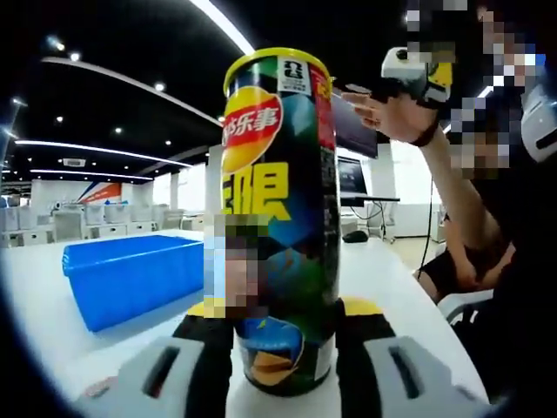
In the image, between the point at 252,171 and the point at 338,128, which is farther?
the point at 338,128

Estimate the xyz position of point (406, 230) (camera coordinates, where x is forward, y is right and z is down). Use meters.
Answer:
(3.620, 2.854, 0.414)

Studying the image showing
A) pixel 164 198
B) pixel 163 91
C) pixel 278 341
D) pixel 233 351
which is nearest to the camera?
pixel 278 341

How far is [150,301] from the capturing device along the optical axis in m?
0.16

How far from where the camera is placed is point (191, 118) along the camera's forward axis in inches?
124.69

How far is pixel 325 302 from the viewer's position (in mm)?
71

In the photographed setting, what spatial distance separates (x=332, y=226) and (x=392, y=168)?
4.69 metres

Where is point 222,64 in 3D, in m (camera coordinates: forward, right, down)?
(1.860, -0.898, -2.118)

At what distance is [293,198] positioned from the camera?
69 mm

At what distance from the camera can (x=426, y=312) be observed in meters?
0.14

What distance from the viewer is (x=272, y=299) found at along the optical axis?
0.07m

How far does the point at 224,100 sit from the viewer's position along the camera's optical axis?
9.150ft

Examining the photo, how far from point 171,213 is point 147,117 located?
225.7cm

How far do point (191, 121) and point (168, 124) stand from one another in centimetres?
57.4

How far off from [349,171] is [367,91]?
0.85 meters

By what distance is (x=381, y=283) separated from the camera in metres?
0.25

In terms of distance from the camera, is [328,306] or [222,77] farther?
[222,77]

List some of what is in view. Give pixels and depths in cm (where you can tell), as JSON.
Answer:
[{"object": "white table", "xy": [52, 340]}, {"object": "chip can", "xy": [278, 218], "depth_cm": 6.7}]
